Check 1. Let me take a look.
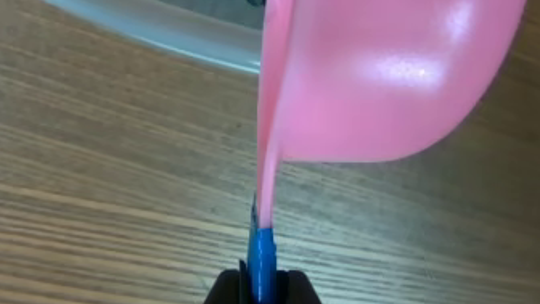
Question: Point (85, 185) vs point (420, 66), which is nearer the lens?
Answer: point (420, 66)

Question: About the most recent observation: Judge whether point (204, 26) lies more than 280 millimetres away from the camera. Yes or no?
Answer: no

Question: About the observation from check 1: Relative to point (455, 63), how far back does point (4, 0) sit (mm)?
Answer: 104

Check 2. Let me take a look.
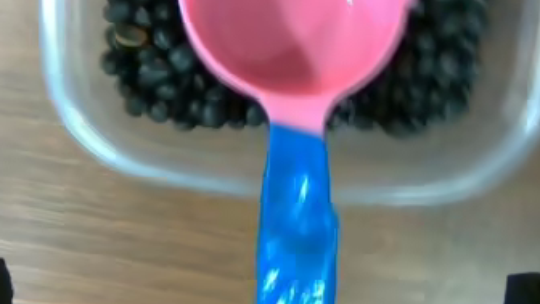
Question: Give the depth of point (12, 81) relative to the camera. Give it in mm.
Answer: 236

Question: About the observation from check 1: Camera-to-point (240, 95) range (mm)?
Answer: 232

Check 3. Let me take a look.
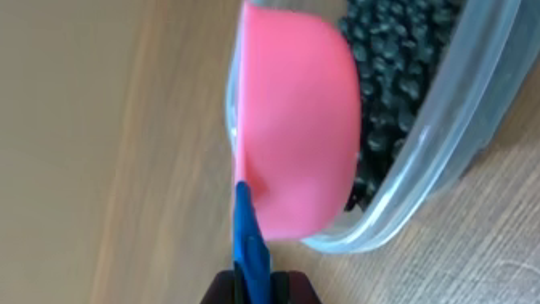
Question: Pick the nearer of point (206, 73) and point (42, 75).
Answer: point (206, 73)

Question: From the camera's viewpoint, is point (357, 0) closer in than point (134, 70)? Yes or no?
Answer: yes

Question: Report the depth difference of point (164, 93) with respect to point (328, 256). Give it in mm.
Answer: 181

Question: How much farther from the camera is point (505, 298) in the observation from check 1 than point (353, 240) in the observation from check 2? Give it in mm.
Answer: 73

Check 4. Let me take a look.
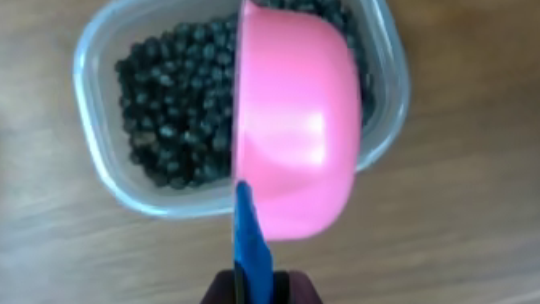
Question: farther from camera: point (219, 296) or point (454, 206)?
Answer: point (454, 206)

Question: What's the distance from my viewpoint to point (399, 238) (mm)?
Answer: 324

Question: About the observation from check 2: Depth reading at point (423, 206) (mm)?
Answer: 253

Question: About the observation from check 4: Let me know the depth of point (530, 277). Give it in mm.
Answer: 319

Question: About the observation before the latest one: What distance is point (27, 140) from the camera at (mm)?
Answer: 554

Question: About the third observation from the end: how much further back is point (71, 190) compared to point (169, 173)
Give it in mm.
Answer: 81

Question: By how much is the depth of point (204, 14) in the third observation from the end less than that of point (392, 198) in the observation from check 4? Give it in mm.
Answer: 150

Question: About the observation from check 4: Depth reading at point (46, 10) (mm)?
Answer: 334

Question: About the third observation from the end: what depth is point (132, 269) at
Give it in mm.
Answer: 264

